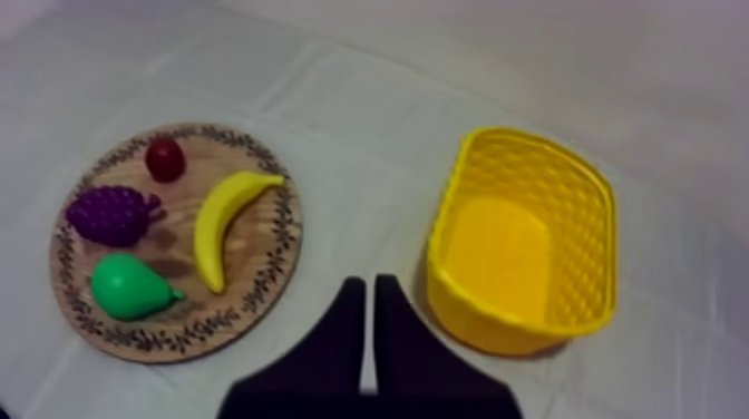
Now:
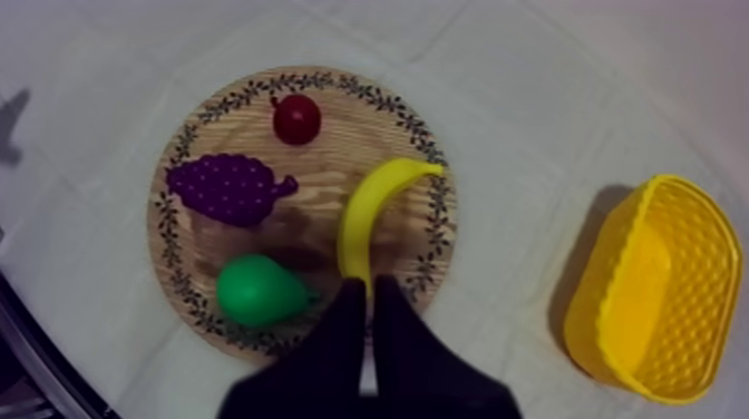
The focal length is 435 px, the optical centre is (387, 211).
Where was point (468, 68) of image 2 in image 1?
[312, 107]
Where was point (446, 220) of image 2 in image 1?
[291, 220]
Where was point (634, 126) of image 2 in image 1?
[483, 125]
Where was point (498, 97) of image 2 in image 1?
[340, 124]
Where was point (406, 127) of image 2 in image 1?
[254, 156]
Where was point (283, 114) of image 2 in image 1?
[152, 153]
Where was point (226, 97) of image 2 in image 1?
[115, 153]
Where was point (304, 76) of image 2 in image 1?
[174, 131]
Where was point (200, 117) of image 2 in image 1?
[94, 170]
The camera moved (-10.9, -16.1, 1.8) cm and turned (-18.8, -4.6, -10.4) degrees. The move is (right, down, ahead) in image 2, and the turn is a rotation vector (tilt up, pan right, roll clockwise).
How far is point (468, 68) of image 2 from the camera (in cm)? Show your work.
Same point in image 1: (312, 107)
Lens distortion: too large to triangulate
Depth ≈ 47.4 cm
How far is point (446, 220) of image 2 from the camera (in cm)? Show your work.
Same point in image 1: (291, 220)
Lens distortion: small
With the camera's turn undone = (291, 220) rotated by (18.8, 4.6, 10.4) degrees = (336, 59)
Parallax in y = 59 - 220 = -161 px
Pixels from centre = 59 - 211 = -152 px
Depth = (focal length · move down - pixels from centre · move ahead) / parallax = (435 · (-16.1) - (-152) · 1.8) / (-161) = (-7003.5 - (-273.6)) / (-161) = -6729.9 / (-161) = 41.8 cm
